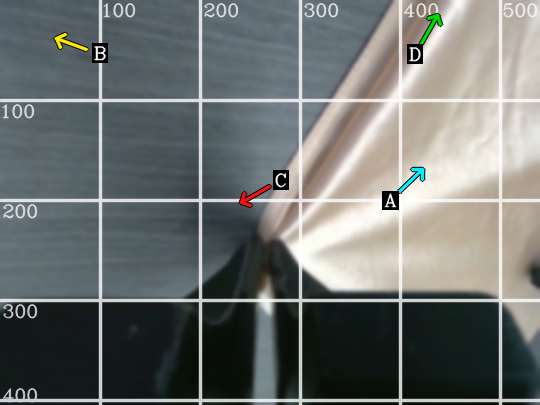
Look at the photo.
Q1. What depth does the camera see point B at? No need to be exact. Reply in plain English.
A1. 103 mm, roughly.

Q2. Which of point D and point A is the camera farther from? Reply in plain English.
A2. Point A is the more distant one.

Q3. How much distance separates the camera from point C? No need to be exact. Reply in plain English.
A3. Roughly 144 mm.

